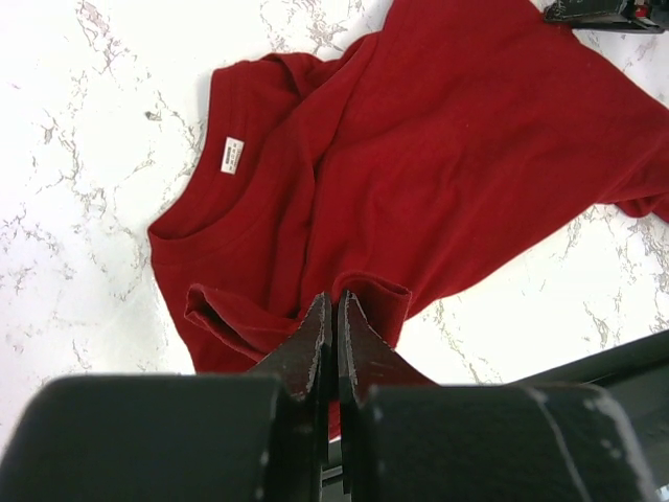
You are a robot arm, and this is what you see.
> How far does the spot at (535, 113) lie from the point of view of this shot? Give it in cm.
36.9 cm
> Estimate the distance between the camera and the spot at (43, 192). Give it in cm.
28.8 cm
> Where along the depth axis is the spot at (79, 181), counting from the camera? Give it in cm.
29.4 cm
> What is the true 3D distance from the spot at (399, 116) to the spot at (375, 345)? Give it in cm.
28.1 cm
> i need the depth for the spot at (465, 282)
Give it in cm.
35.3 cm
